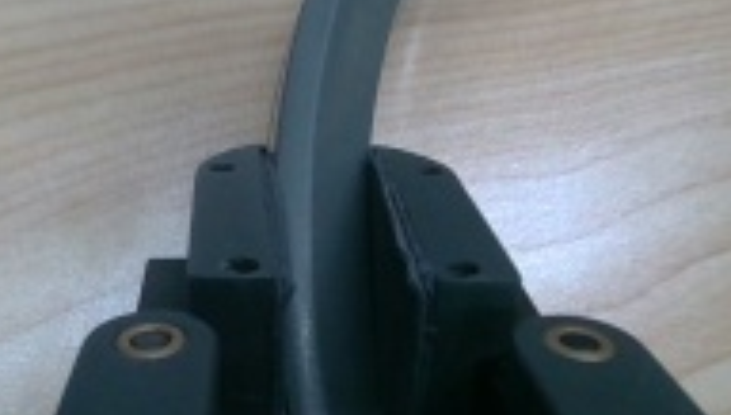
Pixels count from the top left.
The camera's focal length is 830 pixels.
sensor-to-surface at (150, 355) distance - 0.073 m.
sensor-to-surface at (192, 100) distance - 0.151 m.
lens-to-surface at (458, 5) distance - 0.175 m.
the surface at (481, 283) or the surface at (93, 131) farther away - The surface at (93, 131).
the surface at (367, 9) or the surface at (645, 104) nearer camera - The surface at (367, 9).
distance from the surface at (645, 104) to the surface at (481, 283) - 0.110 m.
